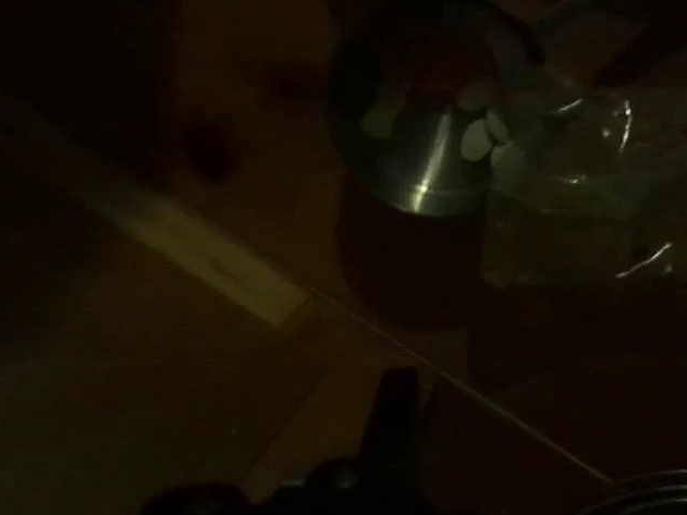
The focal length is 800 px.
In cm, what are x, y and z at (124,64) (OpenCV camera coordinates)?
(-9.5, -8.6, 38.5)

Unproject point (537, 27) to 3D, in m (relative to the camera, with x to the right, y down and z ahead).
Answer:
(0.077, -0.092, 0.315)

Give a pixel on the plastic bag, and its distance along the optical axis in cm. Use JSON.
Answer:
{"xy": [659, 189], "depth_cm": 29.2}

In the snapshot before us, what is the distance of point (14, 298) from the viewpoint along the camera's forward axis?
1.003 ft

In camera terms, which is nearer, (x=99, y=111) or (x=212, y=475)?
(x=212, y=475)

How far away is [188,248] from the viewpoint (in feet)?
1.222

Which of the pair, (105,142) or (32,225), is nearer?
(32,225)

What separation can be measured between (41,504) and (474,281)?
7.66 inches

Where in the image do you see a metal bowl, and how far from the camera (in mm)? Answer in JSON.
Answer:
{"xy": [430, 108], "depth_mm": 333}

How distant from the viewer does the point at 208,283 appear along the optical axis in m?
0.359

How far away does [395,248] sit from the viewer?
0.369m

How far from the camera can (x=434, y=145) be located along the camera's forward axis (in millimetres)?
335

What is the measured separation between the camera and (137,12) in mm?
375

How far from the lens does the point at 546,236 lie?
292 mm

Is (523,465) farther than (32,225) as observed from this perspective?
Yes

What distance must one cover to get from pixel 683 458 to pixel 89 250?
0.905ft

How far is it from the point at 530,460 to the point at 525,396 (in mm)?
35

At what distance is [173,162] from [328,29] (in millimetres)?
99

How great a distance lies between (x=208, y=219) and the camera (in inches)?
15.62
